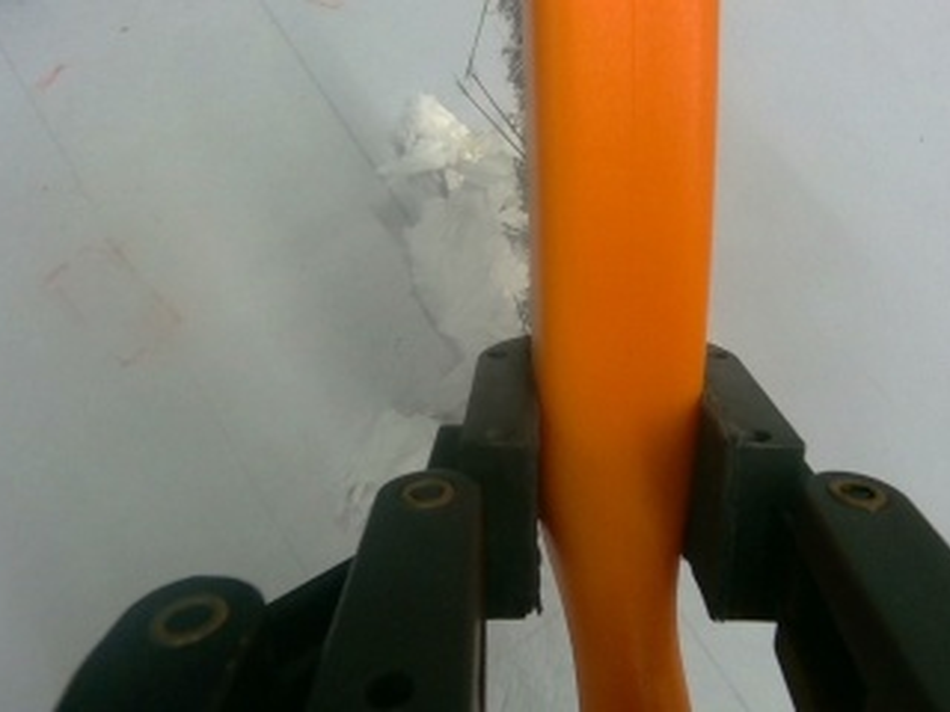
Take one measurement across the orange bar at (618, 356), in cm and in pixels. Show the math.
Physical size: about 2.2 cm
Edges: (535, 356), (702, 356)
Apparent size = 702 - 535 = 167 px
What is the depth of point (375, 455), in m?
0.214
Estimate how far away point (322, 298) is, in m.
0.226
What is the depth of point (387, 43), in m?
0.257
